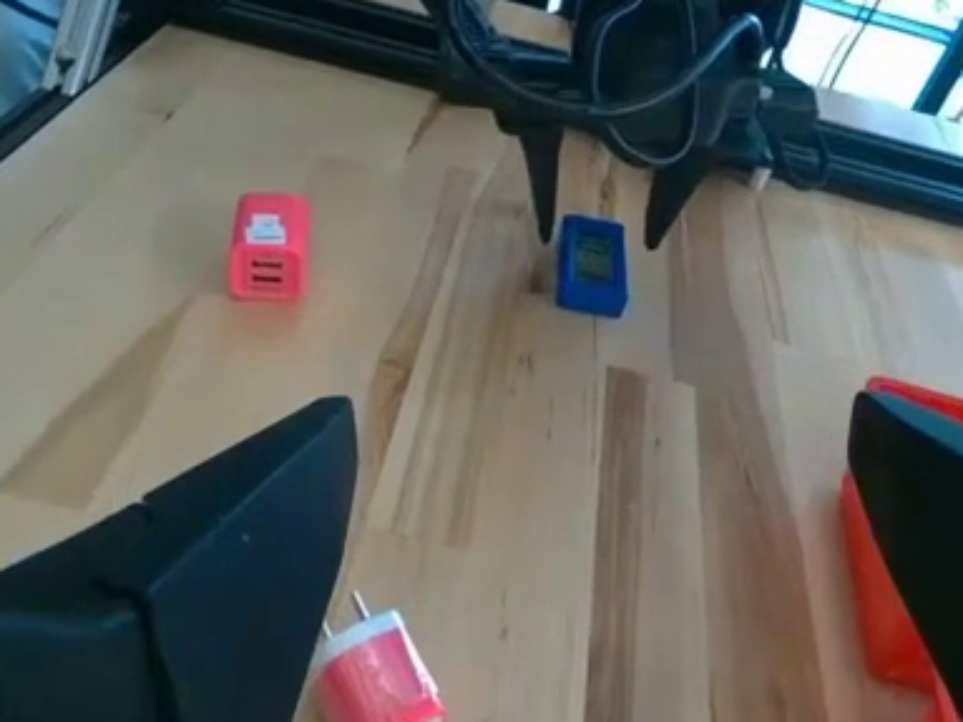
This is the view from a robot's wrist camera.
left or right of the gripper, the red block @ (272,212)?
left
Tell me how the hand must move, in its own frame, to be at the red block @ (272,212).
13.5 cm left / 4.6 cm down / 26.6 cm forward
